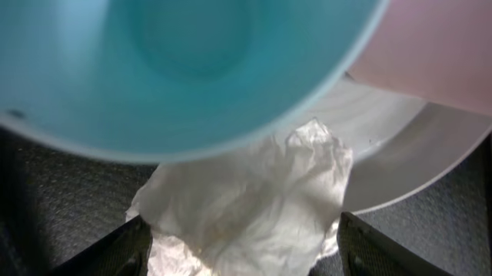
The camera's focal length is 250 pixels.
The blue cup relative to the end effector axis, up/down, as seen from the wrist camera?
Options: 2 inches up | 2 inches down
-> 2 inches up
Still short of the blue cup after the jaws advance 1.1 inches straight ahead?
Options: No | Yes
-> Yes
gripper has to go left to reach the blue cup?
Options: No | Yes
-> Yes
